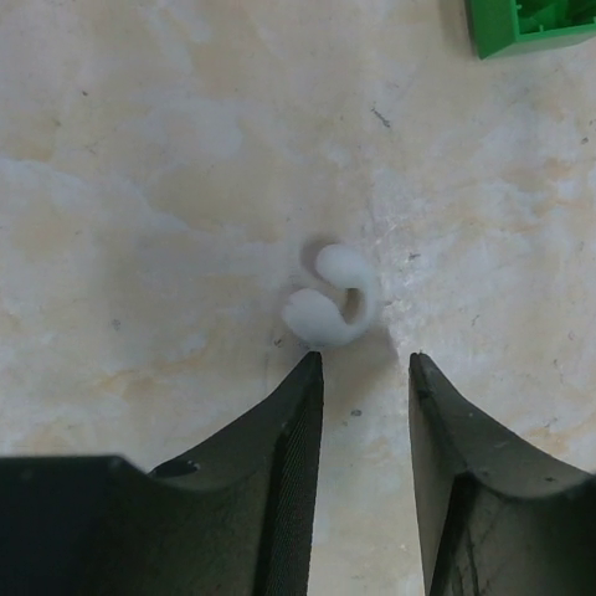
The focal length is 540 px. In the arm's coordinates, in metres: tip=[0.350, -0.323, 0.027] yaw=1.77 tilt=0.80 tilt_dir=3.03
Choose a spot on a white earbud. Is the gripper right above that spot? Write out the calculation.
White earbud: pixel (312, 316)
Spot straight below the gripper: (357, 360)
Offset right in the image ≈ -0.013 m
Offset up in the image ≈ 0.014 m
Image right, in the arm's axes = (cos(yaw), sin(yaw)) = (cos(1.77), sin(1.77)) = (-0.198, 0.980)
Image up, in the arm's axes = (-sin(yaw), cos(yaw)) = (-0.980, -0.198)
Move = offset right × image right + offset up × image up = -0.013 × (-0.198, 0.980) + 0.014 × (-0.980, -0.198) = (-0.011, -0.016) m
New position = tip + move = (0.350, -0.323) + (-0.011, -0.016) = (0.339, -0.339) m
Length of the move = √((-0.011)² + (-0.016)²) = 0.019 m
Lined up (within 0.02 m)? 0.019 < 0.02, so yes
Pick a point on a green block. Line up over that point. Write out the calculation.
Green block: pixel (517, 25)
Spot straight below the gripper: (357, 360)
Offset right in the image ≈ 0.033 m
Offset up in the image ≈ 0.087 m
Image right, in the arm's axes = (cos(yaw), sin(yaw)) = (cos(1.77), sin(1.77)) = (-0.198, 0.980)
Image up, in the arm's axes = (-sin(yaw), cos(yaw)) = (-0.980, -0.198)
Move = offset right × image right + offset up × image up = 0.033 × (-0.198, 0.980) + 0.087 × (-0.980, -0.198) = (-0.092, 0.015) m
New position = tip + move = (0.350, -0.323) + (-0.092, 0.015) = (0.258, -0.308) m
Length of the move = √((-0.092)² + 0.015²) = 0.093 m
Lined up before moving (within 0.02 m)? 0.093 ≥ 0.02, so no
